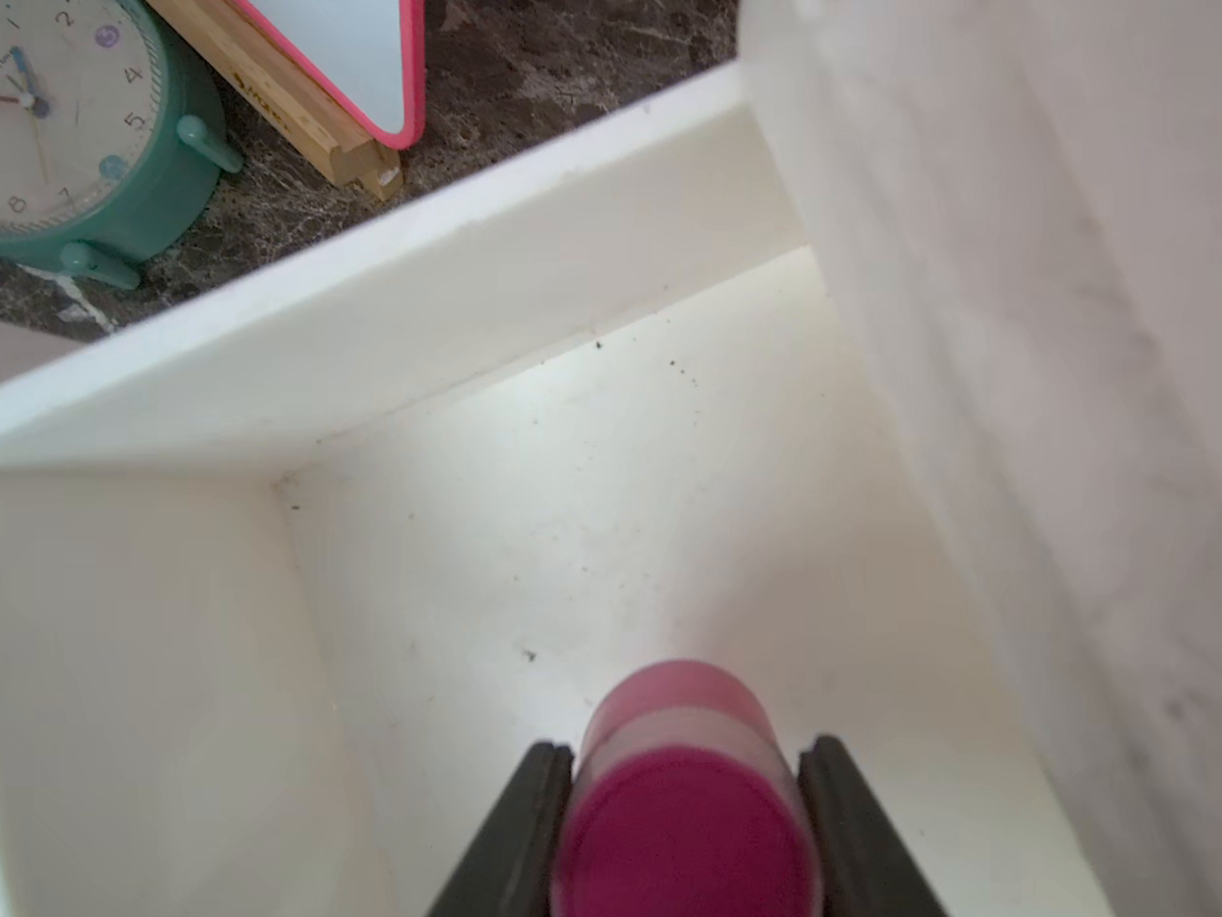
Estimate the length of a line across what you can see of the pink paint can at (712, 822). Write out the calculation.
Real span ~ 2.8 cm
Edge pixels: (562, 822), (811, 822)
Apparent span = 811 - 562 = 249 px
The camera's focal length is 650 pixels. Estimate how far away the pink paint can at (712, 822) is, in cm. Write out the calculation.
Distance from the camera = focal length * real span / apparent span = 650 * 2.8 / 249 = 7.3 cm
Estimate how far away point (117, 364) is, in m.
0.081
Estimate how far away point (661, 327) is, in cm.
14.6
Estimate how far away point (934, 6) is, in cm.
6.1
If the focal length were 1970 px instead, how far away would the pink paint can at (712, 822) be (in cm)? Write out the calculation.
Distance from the camera = focal length * real span / apparent span = 1970 * 2.8 / 249 = 22.2 cm
